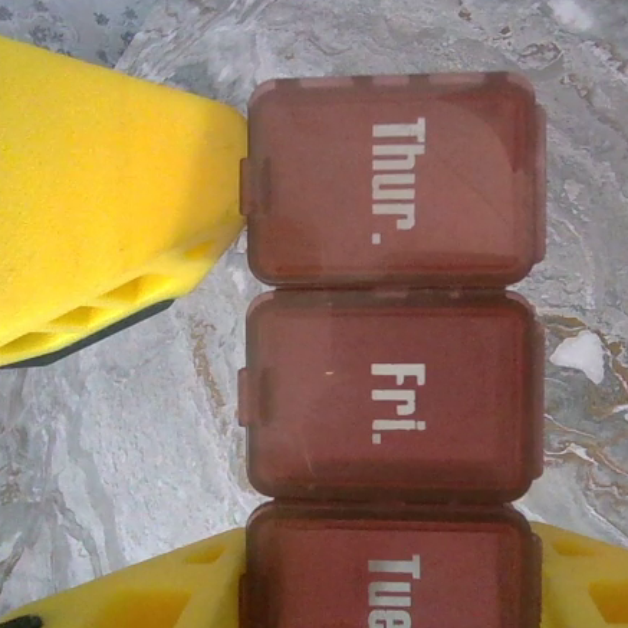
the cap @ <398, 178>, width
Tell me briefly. 2.8 cm or so.
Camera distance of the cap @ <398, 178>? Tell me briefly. The cap @ <398, 178> sits about 7.5 cm away.
